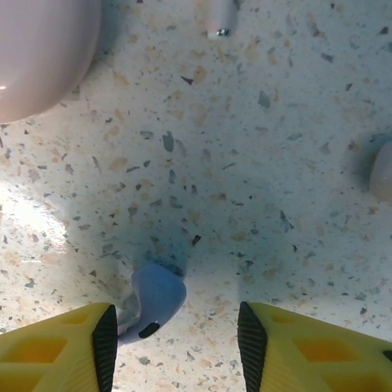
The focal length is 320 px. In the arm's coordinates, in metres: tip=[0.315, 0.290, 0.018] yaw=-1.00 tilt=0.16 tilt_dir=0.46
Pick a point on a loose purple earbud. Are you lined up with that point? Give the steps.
Loose purple earbud: pixel (155, 298)
Spot straight below the gripper: (177, 318)
Error right in the picture ≈ -0.007 m
Error up in the picture ≈ 0.008 m
Picture right, in the arm's axes = (cos(yaw), sin(yaw)) = (cos(-1.00), sin(-1.00)) = (0.540, -0.841)
Picture up, in the arm's axes = (-sin(yaw), cos(yaw)) = (0.841, 0.540)
Move = error right × picture right + error up × picture up = -0.007 × (0.540, -0.841) + 0.008 × (0.841, 0.540) = (0.003, 0.010) m
Target = tip + move = (0.315, 0.290) + (0.003, 0.010) = (0.318, 0.300) m
Length of the move = √(0.003² + 0.010²) = 0.010 m
Lined up (within 0.02 m)? 0.010 < 0.02, so yes
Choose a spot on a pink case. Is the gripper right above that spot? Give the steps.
Pink case: pixel (0, 57)
Spot straight below the gripper: (177, 318)
Error right in the picture ≈ -0.033 m
Error up in the picture ≈ 0.069 m
Picture right, in the arm's axes = (cos(yaw), sin(yaw)) = (cos(-1.00), sin(-1.00)) = (0.540, -0.841)
Picture up, in the arm's axes = (-sin(yaw), cos(yaw)) = (0.841, 0.540)
Move = error right × picture right + error up × picture up = -0.033 × (0.540, -0.841) + 0.069 × (0.841, 0.540) = (0.040, 0.065) m
Target = tip + move = (0.315, 0.290) + (0.040, 0.065) = (0.355, 0.355) m
Length of the move = √(0.040² + 0.065²) = 0.076 m
Lined up (within 0.02 m)? 0.076 ≥ 0.02, so no
